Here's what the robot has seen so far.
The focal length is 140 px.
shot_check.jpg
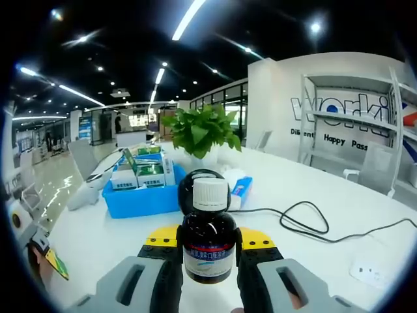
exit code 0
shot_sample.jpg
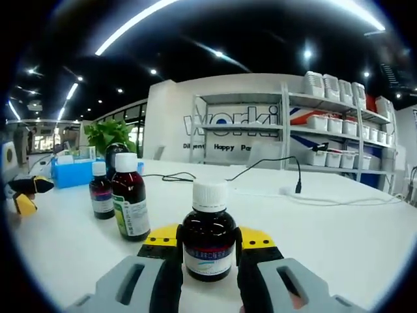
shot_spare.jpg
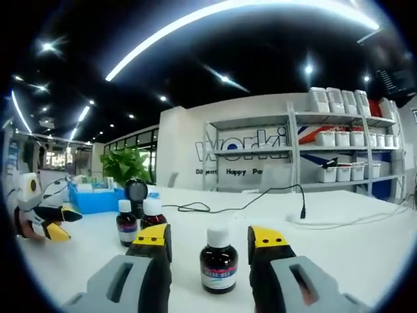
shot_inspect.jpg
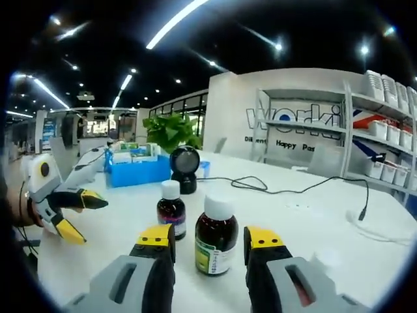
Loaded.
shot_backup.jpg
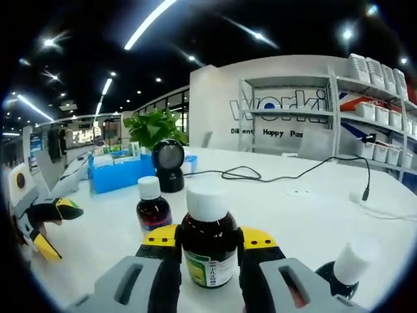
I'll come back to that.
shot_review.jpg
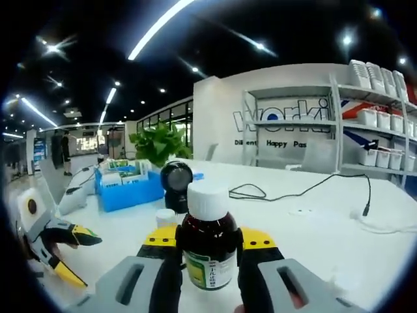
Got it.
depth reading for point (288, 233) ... 24 cm
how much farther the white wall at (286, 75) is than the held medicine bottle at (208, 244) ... 194 cm
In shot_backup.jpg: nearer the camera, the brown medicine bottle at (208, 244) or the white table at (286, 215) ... the brown medicine bottle
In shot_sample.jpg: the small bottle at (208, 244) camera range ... 9 cm
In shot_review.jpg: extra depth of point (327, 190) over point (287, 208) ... 8 cm
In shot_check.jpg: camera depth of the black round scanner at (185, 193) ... 21 cm
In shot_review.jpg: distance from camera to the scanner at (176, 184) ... 35 cm
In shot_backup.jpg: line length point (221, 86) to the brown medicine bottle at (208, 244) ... 330 cm
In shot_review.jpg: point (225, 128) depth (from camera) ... 307 cm
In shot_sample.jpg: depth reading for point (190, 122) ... 292 cm
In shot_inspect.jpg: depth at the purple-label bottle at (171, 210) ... 19 cm
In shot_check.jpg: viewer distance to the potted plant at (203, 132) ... 52 cm
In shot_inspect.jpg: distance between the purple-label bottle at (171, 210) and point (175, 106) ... 608 cm
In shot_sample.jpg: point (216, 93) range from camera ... 216 cm
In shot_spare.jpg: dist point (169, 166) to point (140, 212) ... 293 cm
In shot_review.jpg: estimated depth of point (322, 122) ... 140 cm
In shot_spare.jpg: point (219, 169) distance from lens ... 286 cm
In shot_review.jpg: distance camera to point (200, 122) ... 340 cm
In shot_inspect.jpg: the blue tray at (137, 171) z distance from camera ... 40 cm
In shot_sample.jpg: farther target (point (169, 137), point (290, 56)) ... point (169, 137)
